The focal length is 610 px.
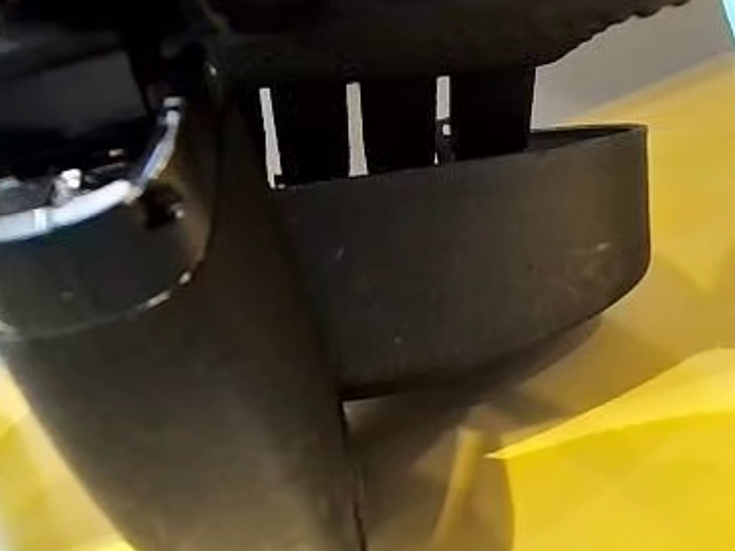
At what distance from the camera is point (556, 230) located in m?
0.099

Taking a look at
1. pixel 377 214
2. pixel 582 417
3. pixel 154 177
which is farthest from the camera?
pixel 582 417

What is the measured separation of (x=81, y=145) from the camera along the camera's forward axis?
58mm

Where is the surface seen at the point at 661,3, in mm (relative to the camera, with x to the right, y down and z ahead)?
(30, -28, 63)

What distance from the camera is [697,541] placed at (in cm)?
8.7

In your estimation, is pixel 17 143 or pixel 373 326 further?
pixel 373 326

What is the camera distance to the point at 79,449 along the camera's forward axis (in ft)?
0.212

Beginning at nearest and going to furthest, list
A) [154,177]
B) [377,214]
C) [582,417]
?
[154,177], [377,214], [582,417]

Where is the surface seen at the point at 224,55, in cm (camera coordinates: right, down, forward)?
(-1.6, -2.4, 6.4)

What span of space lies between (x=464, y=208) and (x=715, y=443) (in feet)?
0.180

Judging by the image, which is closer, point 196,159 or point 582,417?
point 196,159

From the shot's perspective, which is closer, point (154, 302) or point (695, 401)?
point (154, 302)

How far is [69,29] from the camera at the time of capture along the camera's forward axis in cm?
5.4

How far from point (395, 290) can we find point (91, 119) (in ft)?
0.163

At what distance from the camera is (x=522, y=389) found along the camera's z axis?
5.34 inches

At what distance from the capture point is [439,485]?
11.8 centimetres

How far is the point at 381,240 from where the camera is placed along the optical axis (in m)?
0.089

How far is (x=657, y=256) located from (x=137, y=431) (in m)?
0.145

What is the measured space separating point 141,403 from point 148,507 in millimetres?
15

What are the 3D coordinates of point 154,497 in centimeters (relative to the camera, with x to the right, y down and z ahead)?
(-2.4, 2.5, 6.8)

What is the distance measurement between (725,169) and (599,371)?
0.397 ft

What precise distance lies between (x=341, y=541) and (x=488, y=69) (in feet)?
0.236

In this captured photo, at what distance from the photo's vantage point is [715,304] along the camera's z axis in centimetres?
13.2
